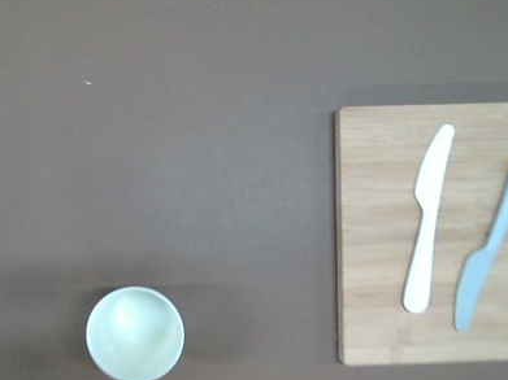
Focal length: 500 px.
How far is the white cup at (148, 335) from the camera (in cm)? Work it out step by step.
Real size ≈ 7.8 cm
Opposite edges: (86, 335), (183, 335)
Apparent size = 183 − 86 = 97 px
Depth = focal length × real size / apparent size = 500 × 7.8 / 97 = 40.2 cm
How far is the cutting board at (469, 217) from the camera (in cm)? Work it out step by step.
Real size ≈ 23.7 cm
Opposite edges: (467, 104), (472, 360)
Apparent size = √((472 − 467)² + (360 − 104)²) = 256 px
Depth = focal length × real size / apparent size = 500 × 23.7 / 256 = 46.3 cm
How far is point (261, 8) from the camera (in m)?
0.461
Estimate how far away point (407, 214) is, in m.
0.458
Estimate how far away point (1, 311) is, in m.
0.470
